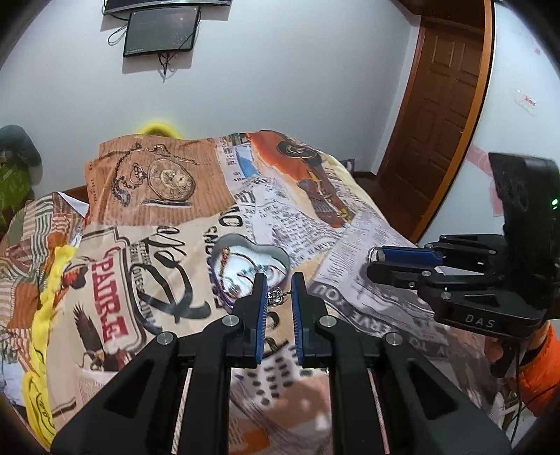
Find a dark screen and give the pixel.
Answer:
(161,31)

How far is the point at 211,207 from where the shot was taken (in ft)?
1.593

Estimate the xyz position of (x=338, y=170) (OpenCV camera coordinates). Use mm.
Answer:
(196, -184, 687)

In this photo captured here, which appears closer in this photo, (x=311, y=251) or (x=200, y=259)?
(x=200, y=259)

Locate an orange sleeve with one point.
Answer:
[539, 377]

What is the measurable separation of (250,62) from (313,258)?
50.66 inches

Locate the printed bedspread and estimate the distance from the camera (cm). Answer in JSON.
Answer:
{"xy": [368, 224], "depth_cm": 41.1}

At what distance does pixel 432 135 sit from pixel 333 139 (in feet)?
3.047

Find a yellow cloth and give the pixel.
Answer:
(46, 315)

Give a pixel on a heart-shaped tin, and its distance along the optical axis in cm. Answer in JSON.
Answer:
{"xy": [280, 257], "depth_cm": 27.7}

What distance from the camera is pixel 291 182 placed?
0.565 metres

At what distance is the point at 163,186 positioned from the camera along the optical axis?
0.442m

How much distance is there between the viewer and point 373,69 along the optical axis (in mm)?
1358

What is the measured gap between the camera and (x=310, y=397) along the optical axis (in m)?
0.141

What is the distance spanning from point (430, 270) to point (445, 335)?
168 millimetres

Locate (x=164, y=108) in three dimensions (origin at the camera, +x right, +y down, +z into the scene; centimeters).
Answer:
(-67.7, -68.2, 98.4)

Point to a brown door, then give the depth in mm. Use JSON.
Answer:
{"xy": [445, 116], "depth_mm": 1247}

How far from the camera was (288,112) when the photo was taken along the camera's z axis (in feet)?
4.512

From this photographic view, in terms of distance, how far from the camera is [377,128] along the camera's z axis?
1.826 metres

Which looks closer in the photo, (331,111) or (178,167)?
(178,167)

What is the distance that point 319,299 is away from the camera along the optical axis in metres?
0.097

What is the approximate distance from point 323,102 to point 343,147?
1.680ft

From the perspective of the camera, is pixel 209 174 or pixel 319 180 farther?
pixel 319 180
